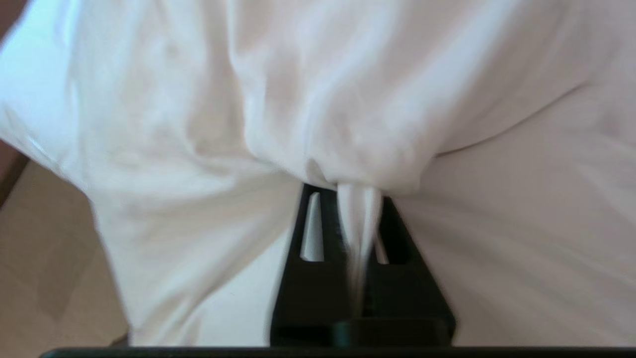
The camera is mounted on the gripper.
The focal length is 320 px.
What's the distance from my viewpoint to pixel (x=35, y=94) in m? Return JSON.
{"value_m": 0.432}
What is the depth value of pixel (x=55, y=73) in m? Return JSON.
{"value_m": 0.421}
the depth at pixel (x=37, y=37) in m? Return JSON.
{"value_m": 0.452}
Camera-to-pixel (x=54, y=89) range in m? Return JSON.
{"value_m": 0.418}
